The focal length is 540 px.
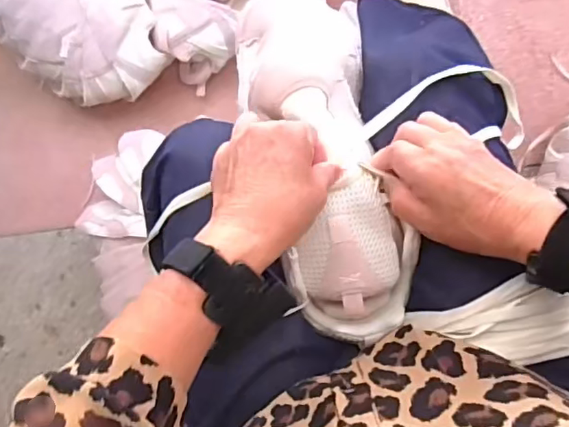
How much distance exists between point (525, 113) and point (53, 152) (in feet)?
2.500

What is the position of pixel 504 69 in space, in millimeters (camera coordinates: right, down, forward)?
(345, -220, 881)

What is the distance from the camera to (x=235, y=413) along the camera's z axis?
0.412 meters

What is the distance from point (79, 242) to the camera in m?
0.932

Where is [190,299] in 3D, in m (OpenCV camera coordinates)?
(-0.050, 0.048, 0.289)

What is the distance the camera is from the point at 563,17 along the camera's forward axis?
84.2 cm

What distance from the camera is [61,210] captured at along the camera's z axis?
0.923 metres

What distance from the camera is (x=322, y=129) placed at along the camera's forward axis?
412 millimetres

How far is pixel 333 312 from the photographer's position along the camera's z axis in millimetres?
463

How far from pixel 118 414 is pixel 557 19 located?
0.851 meters

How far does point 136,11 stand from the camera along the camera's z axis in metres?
0.799

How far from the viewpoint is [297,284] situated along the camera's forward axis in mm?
415

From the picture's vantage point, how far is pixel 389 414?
1.041 feet

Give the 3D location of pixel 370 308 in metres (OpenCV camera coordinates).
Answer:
(0.074, 0.084, 0.462)
